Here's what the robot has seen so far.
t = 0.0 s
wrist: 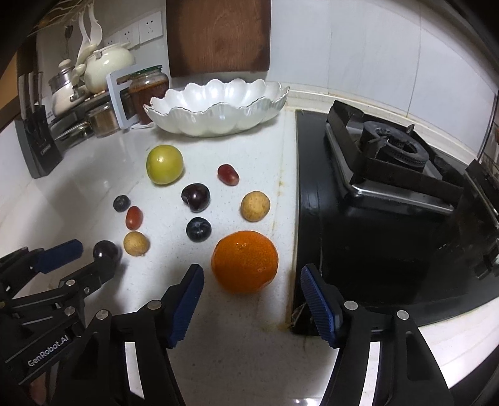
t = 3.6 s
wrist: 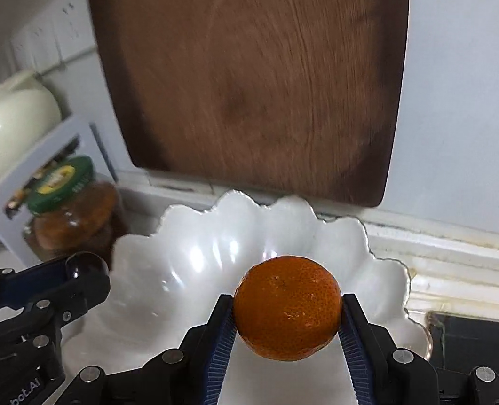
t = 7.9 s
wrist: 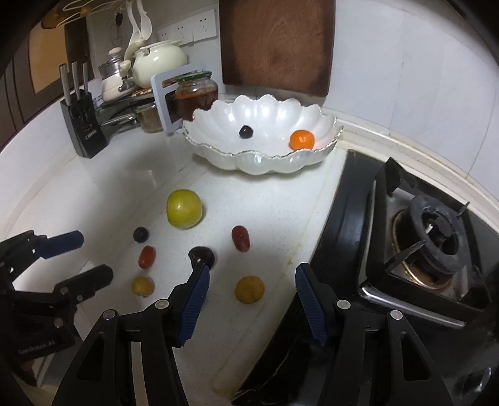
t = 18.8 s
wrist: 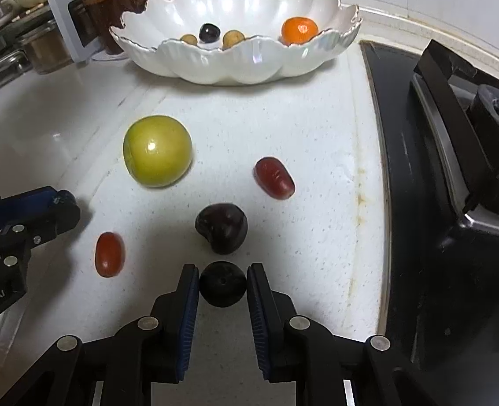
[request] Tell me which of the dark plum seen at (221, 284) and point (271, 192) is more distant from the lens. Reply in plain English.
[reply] I'd go with point (271, 192).
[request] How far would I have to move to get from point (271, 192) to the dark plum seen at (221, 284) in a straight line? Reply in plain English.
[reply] I'd say 7.3 centimetres.
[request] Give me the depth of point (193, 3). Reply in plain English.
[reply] Roughly 32.1 centimetres.
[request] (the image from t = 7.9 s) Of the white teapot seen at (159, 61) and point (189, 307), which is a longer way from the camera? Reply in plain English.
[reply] The white teapot seen at (159, 61) lies farther out.
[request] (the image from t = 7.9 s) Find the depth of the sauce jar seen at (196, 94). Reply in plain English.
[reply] Its depth is about 34.2 centimetres.
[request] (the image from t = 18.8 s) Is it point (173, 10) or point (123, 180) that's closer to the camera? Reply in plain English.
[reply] Point (123, 180) is closer to the camera.
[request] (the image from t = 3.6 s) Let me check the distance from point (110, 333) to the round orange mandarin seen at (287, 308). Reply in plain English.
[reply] It comes to 21.0 centimetres.
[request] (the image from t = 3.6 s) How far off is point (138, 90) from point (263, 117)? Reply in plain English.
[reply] Just about 12.7 centimetres.
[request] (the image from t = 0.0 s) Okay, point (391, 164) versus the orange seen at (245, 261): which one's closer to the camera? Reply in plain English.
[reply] The orange seen at (245, 261) is closest.
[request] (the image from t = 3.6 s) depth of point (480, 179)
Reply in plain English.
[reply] Approximately 18.6 centimetres.
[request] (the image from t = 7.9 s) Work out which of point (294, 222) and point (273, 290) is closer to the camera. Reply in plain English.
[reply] Looks like point (273, 290).
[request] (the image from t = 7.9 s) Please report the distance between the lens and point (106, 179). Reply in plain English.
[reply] 33.2 centimetres.
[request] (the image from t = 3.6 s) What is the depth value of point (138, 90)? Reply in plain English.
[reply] I'd estimate 24.3 centimetres.
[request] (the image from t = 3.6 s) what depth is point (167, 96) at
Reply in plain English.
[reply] It's 23.4 centimetres away.
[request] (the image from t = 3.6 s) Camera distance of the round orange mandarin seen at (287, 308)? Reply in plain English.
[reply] Estimated at 9.6 centimetres.
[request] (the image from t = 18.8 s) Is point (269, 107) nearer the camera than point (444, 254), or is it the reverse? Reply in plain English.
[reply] Point (444, 254) sits closer.
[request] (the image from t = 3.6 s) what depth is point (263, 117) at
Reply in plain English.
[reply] Point (263, 117) sits about 20.9 centimetres away.
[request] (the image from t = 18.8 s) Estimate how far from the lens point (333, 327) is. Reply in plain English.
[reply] 12.9 centimetres, roughly.
